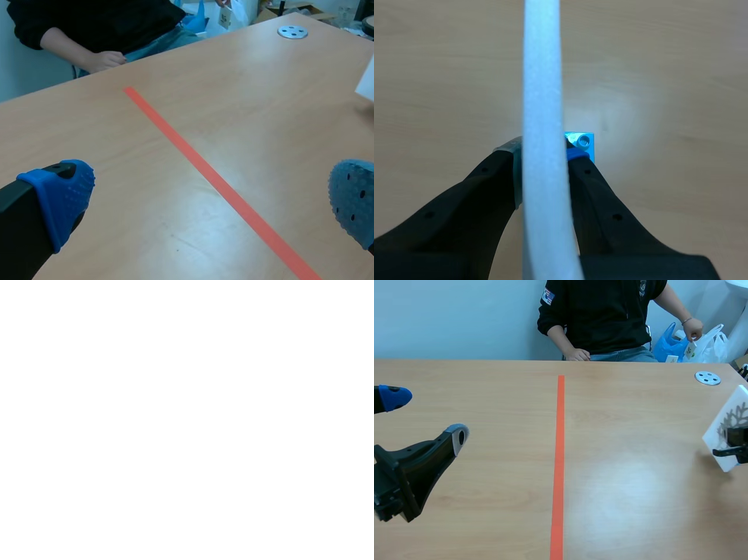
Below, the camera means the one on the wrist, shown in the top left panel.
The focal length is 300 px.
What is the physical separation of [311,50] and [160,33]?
53.8 cm

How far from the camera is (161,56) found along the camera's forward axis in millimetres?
720

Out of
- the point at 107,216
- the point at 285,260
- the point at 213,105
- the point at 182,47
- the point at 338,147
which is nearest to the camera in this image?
the point at 285,260

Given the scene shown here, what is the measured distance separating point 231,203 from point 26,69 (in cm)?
94.7

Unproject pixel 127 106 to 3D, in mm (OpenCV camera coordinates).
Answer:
(-112, -63, 569)

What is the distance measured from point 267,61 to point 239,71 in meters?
0.08

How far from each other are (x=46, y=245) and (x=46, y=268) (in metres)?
0.30

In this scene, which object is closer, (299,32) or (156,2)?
(299,32)

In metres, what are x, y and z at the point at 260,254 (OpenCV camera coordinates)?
(0.085, 0.134, 0.337)

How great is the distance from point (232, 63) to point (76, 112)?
35.4 cm

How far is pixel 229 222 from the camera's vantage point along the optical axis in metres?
0.37

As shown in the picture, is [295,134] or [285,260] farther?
[295,134]

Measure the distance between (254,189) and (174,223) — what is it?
120 mm

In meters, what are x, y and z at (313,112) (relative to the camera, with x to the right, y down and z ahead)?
(0.225, -0.048, 0.534)

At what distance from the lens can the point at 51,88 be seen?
24.68 inches

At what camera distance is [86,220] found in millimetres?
379

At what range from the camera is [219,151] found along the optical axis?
1.537ft

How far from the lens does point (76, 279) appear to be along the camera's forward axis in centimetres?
32.3

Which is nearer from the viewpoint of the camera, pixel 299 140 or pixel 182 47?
pixel 299 140

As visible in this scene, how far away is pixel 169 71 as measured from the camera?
662 mm

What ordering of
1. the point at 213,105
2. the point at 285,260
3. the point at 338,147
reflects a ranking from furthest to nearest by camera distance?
the point at 213,105, the point at 338,147, the point at 285,260

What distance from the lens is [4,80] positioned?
3.269 feet

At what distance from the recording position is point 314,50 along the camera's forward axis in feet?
2.37
